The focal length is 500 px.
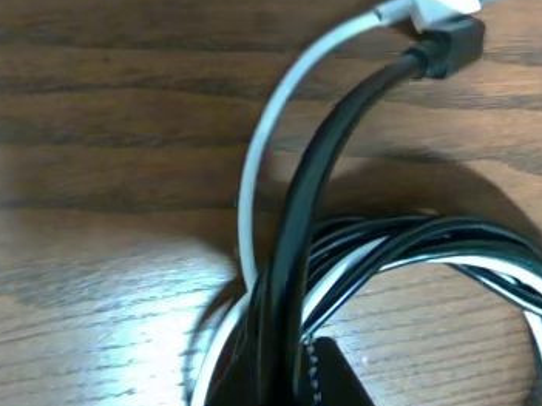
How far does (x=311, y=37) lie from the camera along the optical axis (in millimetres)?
112

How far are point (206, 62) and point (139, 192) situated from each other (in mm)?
32

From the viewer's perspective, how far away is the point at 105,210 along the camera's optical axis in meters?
0.113

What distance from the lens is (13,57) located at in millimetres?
102

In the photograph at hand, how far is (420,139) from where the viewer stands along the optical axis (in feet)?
0.405

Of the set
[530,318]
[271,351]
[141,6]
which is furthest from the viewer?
[530,318]

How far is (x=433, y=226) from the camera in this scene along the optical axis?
114 mm

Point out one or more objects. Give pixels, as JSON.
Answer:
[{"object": "white cable", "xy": [254, 175]}]

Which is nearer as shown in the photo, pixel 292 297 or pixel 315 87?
pixel 292 297

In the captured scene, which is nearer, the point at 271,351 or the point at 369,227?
the point at 271,351

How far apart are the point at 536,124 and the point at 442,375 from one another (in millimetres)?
74

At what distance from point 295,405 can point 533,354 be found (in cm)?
10.4

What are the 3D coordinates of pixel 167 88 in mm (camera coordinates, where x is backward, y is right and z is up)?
(-109, -22, 25)

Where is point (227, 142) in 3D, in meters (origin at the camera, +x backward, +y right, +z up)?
(-0.114, -0.010, 0.014)

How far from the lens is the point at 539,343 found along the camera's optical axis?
13.4cm

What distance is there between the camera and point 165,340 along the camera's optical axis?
0.404 feet

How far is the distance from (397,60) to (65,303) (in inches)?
3.69

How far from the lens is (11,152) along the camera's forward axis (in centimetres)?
10.6
